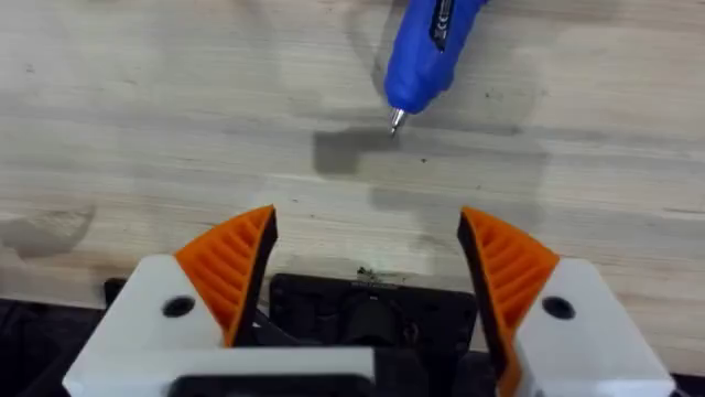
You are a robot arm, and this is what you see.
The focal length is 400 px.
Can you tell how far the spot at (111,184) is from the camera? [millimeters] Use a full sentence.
From the look of it, the spot at (111,184) is 370 mm from the camera.
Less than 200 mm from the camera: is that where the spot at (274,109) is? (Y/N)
N.
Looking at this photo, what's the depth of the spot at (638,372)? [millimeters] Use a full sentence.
From the look of it, the spot at (638,372) is 97 mm from the camera.
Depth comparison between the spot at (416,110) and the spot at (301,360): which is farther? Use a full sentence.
Given the spot at (416,110) and the spot at (301,360), the farther one from the lens is the spot at (416,110).
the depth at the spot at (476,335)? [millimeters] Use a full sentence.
Looking through the camera, the spot at (476,335) is about 411 mm away.
